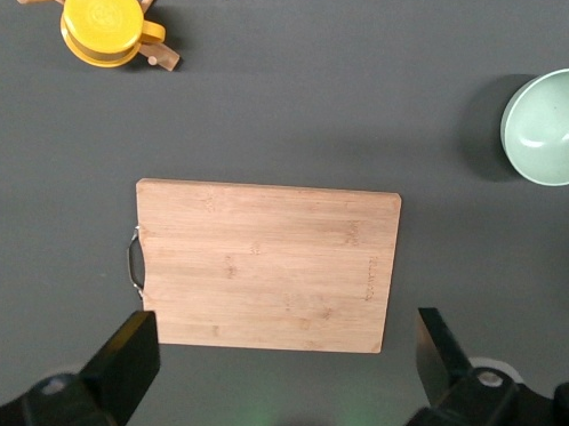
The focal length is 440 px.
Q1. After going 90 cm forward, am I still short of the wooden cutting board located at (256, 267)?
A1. No

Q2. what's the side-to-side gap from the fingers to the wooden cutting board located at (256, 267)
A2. 6.9 cm left or so.

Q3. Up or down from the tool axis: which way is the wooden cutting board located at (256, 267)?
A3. The gripper should go down.

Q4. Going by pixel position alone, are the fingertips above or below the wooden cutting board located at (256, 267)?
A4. In the image, the fingertips are below the wooden cutting board located at (256, 267).

